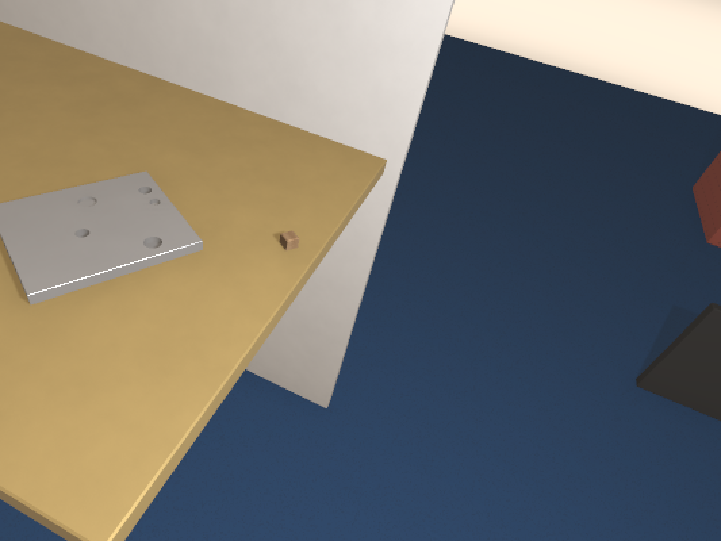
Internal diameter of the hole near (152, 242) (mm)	21 mm
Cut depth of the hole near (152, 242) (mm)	9 mm
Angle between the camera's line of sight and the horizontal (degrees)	41 deg
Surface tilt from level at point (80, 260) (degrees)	0 deg
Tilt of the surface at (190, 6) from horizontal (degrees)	90 deg
